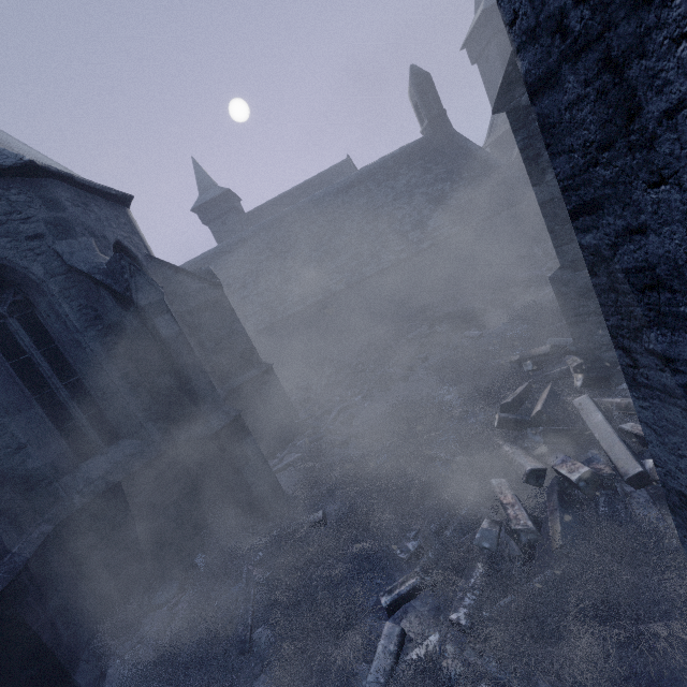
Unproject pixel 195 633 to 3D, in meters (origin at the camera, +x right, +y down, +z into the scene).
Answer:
(-1.96, 3.85, 4.56)

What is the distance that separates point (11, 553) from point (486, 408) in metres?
7.40

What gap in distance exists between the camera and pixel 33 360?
18.8 feet

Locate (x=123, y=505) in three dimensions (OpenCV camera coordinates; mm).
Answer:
(-3625, 2668, 5672)

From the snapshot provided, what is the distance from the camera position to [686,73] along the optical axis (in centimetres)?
103

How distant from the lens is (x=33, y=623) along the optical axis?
4.10m

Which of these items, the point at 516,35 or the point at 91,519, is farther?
the point at 91,519

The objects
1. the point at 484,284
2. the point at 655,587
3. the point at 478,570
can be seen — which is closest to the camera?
the point at 655,587

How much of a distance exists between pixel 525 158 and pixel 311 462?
690cm

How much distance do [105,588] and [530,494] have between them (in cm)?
645

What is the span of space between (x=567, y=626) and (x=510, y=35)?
4178 millimetres

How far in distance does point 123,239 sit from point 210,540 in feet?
21.2

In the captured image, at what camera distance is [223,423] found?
595 cm

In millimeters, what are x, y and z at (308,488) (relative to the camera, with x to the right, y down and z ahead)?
(-700, 2919, 6895)

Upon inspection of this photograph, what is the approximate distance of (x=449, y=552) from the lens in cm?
414

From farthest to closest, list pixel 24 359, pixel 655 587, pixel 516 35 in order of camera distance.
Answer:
1. pixel 24 359
2. pixel 655 587
3. pixel 516 35

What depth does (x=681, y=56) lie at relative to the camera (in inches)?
40.4

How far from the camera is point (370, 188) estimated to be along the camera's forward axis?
861 inches

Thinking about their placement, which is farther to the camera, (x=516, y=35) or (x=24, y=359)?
(x=24, y=359)

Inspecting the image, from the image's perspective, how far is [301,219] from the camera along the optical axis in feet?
74.6

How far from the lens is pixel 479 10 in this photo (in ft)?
83.7

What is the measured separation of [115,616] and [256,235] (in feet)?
71.9

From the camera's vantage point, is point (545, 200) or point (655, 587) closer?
point (655, 587)
